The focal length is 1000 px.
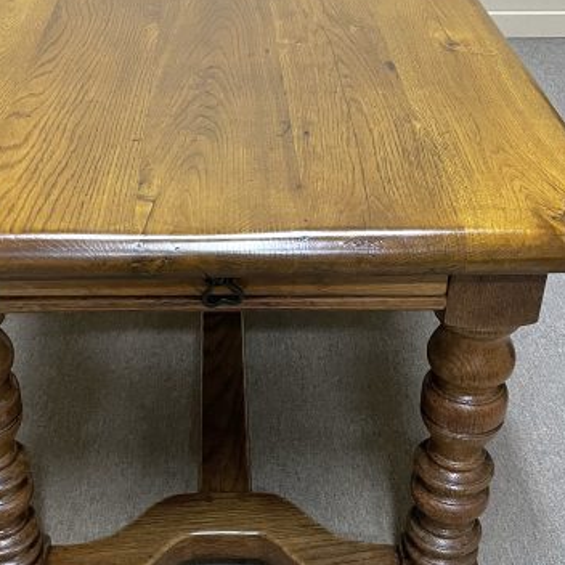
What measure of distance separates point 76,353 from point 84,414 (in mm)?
156

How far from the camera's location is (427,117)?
1.03 meters

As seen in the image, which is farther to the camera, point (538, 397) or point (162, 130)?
point (538, 397)

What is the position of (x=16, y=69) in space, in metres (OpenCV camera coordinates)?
(-0.30, -0.24, 1.10)

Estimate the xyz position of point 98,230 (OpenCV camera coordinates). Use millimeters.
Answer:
(-156, -44, 840)

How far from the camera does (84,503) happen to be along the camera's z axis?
138cm

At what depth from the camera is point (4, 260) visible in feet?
2.74

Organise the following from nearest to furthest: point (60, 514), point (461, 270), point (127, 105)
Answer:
point (461, 270), point (127, 105), point (60, 514)

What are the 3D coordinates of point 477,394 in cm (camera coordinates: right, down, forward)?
(20, 11, 105)

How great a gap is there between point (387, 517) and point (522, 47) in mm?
1879

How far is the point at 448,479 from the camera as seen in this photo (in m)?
1.11

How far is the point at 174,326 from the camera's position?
5.65 feet

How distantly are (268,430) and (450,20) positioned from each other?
0.65m

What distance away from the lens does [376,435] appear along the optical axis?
4.97ft

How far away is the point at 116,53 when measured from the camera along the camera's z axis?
3.75 ft

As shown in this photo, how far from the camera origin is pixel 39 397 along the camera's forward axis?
5.13 feet

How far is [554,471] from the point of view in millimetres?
1473

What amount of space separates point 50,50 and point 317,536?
666 millimetres

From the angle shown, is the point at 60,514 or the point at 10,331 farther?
the point at 10,331

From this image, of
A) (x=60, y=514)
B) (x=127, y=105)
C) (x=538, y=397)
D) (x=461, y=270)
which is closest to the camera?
(x=461, y=270)

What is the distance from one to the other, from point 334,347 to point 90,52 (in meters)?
0.73

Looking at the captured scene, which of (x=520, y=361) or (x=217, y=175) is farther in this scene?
(x=520, y=361)

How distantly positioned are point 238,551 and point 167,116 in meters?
0.56
